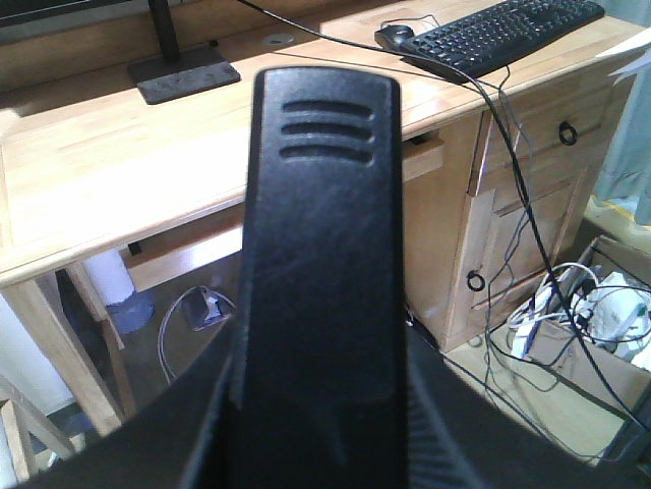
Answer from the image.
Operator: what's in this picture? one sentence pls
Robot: A wrist-camera view of a light wooden desk with a black keyboard and mouse on it, with a dark gripper part blocking the middle of the frame.
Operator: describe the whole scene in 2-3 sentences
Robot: A light wooden desk runs across the view, with a black monitor stand on the left and a black keyboard and mouse toward the right. A large black gripper part with three slots near its tip covers the center, and a black cable loops from the desk down to the floor. On the right there's a wooden cabinet with dark ring pulls, next to an open box holding white cables and other items.
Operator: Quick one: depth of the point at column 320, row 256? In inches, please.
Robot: 3.6 inches.
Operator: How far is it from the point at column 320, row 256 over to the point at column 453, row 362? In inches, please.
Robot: 49.3 inches.
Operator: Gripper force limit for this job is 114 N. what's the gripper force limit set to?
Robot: 114 N
